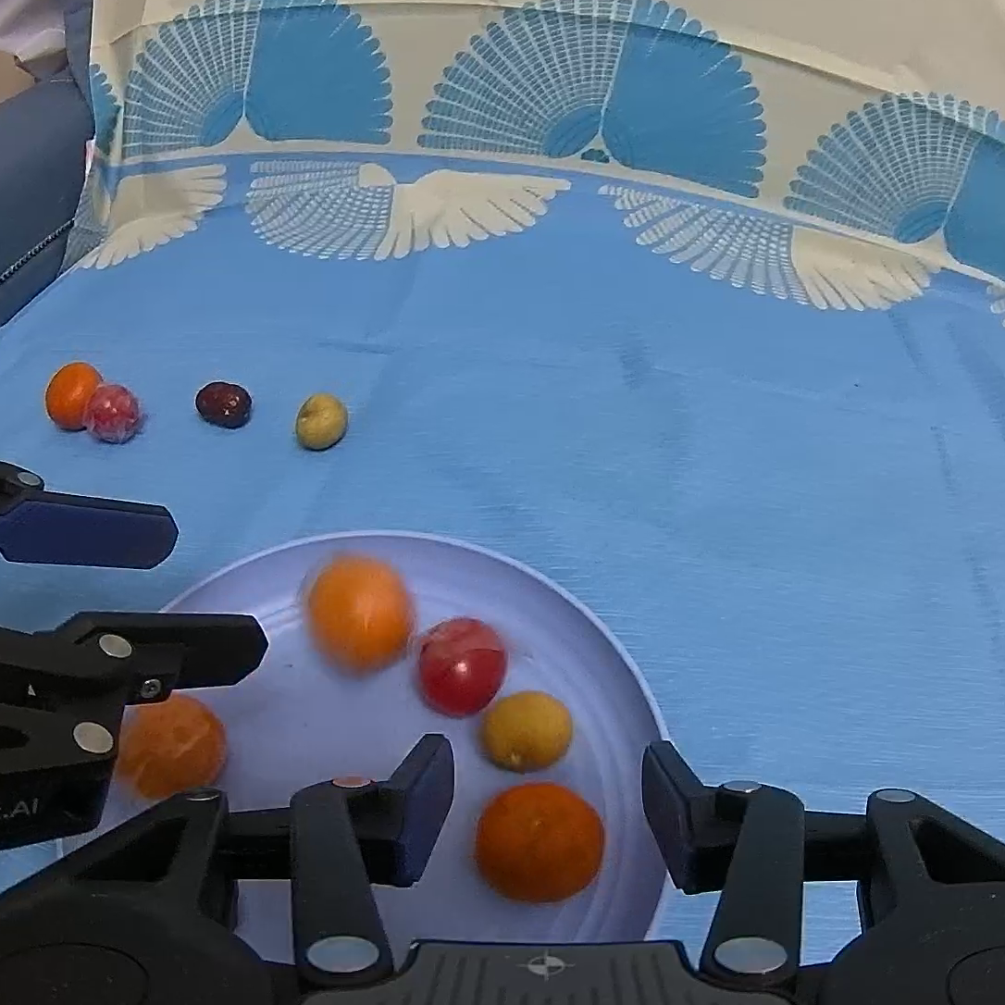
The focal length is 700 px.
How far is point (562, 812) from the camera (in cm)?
18.5
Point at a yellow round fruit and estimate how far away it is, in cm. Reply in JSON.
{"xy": [526, 729], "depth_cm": 20.9}
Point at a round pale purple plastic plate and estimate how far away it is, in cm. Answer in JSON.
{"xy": [300, 725], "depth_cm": 22.5}
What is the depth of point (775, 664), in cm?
25.1
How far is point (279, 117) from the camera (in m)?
0.45
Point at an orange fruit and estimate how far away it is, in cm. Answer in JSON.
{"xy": [541, 842], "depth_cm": 17.9}
